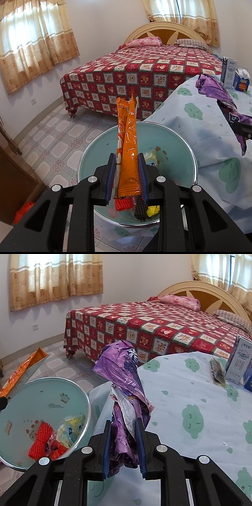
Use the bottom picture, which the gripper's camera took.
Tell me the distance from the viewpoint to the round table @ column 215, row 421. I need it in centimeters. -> 21.3
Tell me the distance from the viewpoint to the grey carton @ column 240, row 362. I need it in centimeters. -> 28.3
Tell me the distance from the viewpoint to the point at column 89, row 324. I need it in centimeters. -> 102.9
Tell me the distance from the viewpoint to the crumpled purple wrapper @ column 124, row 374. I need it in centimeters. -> 13.6
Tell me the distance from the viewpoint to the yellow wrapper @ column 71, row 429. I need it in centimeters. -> 28.5
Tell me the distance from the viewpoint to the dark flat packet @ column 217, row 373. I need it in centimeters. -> 31.4
